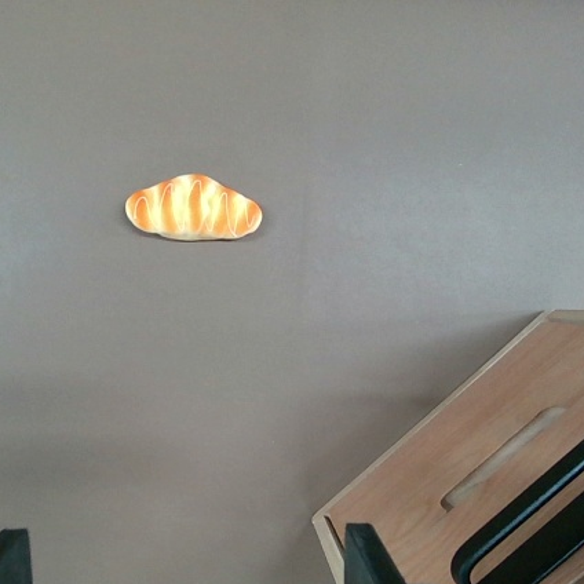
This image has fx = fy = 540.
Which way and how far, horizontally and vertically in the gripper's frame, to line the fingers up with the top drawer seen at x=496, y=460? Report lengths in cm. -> right 22.5 centimeters / down 8.3 centimeters
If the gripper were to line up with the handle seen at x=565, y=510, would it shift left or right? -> right
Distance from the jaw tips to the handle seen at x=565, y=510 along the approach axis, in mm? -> roughly 141 millimeters
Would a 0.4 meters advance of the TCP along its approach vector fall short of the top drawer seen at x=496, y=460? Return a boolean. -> false
